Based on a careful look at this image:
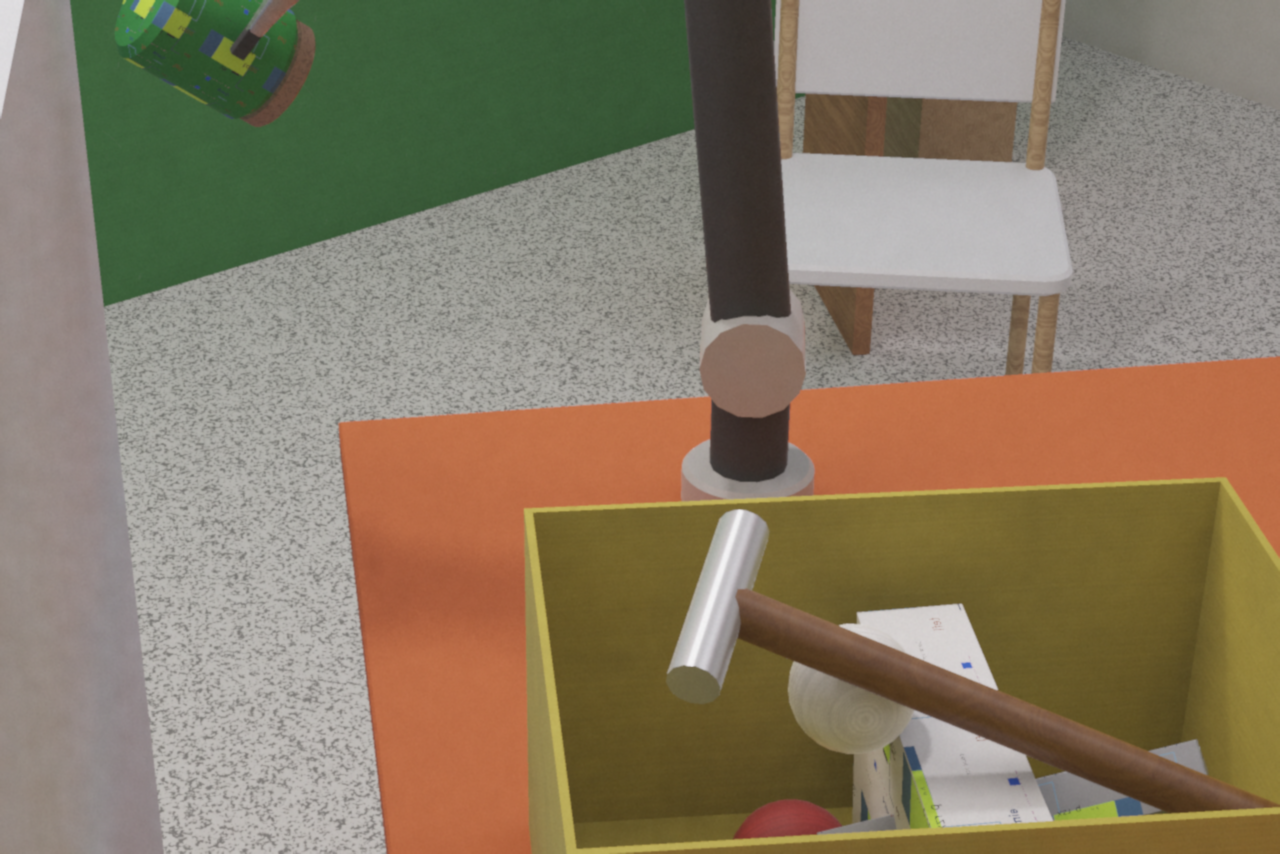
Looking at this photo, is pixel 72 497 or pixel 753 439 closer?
pixel 72 497

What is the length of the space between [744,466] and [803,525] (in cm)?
37.5

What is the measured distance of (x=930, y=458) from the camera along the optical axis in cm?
177.6

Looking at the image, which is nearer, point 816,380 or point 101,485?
point 101,485

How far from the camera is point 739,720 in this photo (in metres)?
1.35

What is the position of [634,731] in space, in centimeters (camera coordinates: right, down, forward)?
(-0.3, 17.8, 134.7)

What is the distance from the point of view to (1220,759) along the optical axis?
4.353 feet

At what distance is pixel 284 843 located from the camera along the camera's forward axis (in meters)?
2.78

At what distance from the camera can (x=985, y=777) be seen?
3.786 feet

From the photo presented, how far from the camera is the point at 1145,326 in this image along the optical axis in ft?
13.29

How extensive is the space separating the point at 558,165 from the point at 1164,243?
1206mm

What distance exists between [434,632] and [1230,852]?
0.65 meters

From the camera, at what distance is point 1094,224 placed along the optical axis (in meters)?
4.44

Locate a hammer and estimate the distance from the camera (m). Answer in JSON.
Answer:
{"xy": [910, 682], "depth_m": 1.133}

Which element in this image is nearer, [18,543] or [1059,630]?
[18,543]

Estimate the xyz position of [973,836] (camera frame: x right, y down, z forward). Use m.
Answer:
(0.149, 0.183, 1.030)

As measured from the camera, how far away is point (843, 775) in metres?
1.38

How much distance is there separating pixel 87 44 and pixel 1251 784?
2989 mm
